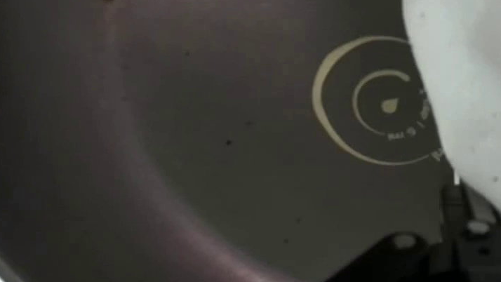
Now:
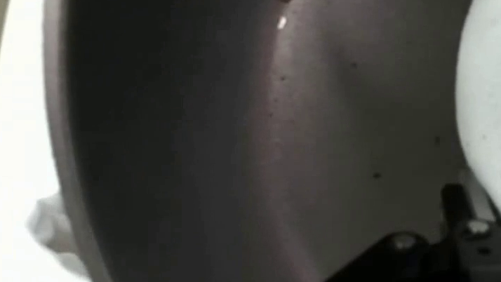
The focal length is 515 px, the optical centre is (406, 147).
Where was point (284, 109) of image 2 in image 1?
[129, 93]
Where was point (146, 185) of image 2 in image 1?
[13, 179]
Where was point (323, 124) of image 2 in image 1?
[167, 103]
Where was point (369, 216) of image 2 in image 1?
[229, 173]
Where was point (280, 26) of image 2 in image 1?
[103, 21]
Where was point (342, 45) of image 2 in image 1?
[165, 35]
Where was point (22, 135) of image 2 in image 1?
out of view
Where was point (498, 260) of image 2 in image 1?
on the gripper
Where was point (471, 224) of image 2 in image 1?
on the gripper
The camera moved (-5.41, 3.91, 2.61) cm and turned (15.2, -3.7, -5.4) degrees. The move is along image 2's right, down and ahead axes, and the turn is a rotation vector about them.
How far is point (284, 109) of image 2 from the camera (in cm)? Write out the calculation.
Match in image 1: (129, 93)
Lens distortion: small
Without the rotation = (129, 93) rotated by (-15.2, 3.7, 5.4) degrees = (170, 206)
Parallax in x = 170 − 284 = -114 px
Pixels from centre = 170 − 406 = -236 px
Depth = (focal length × move right − pixels from centre × move ahead) ÷ parallax = (515 × (-5.41) − (-236) × 2.61) ÷ (-114) = (-2786.15 − (-615.96)) ÷ (-114) = -2170.19 ÷ (-114) = 19.0 cm
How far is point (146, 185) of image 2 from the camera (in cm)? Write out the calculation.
Match in image 1: (13, 179)
Lens distortion: small
Without the rotation = (13, 179) rotated by (-15.2, 3.7, 5.4) degrees = (41, 280)
Parallax in x = 41 − 146 = -105 px
Pixels from centre = 41 − 406 = -365 px
Depth = (focal length × move right − pixels from centre × move ahead) ÷ parallax = (515 × (-5.41) − (-365) × 2.61) ÷ (-105) = (-2786.15 − (-952.65)) ÷ (-105) = -1833.5 ÷ (-105) = 17.5 cm
